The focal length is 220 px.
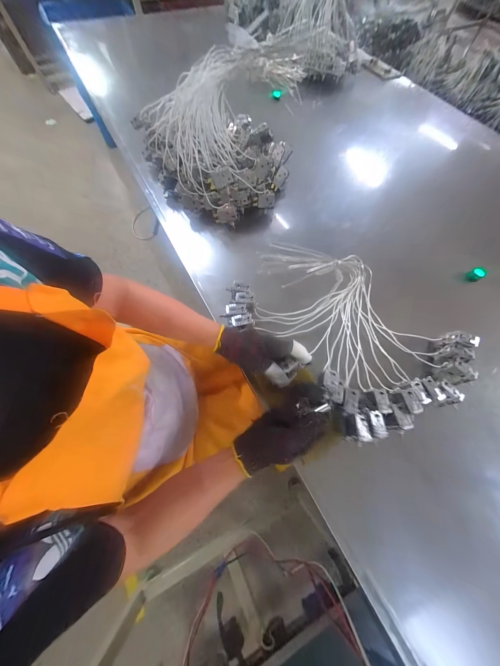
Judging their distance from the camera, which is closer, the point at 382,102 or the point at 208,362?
the point at 208,362

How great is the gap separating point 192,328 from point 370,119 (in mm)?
1500

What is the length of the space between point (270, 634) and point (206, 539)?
64.2 centimetres

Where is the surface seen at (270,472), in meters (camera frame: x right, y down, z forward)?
(0.110, 0.738, 1.145)

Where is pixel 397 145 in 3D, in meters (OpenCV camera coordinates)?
(0.821, -1.044, 1.204)

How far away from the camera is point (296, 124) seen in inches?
49.16

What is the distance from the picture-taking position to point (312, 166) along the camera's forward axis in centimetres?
146.1

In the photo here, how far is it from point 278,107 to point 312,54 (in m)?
0.320

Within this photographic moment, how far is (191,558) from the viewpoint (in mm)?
877

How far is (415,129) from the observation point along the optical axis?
1.120 m

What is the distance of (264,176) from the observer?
0.560m

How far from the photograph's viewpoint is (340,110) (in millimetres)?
1116

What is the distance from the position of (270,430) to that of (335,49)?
1.525 meters

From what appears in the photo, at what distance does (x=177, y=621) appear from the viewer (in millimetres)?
877

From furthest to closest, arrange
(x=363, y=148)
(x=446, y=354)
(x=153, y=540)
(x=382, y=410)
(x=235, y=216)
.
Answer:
(x=363, y=148) > (x=235, y=216) > (x=446, y=354) > (x=382, y=410) > (x=153, y=540)

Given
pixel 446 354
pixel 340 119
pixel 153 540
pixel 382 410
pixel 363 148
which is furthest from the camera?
pixel 363 148

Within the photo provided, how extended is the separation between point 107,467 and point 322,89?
1562 mm

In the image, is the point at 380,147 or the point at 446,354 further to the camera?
the point at 380,147

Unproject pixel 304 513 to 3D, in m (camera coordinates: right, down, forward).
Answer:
(0.229, 0.767, 0.919)

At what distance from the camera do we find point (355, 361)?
17.54 inches

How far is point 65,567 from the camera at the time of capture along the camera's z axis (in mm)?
225

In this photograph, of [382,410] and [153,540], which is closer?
[153,540]

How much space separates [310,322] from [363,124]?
4.474 feet
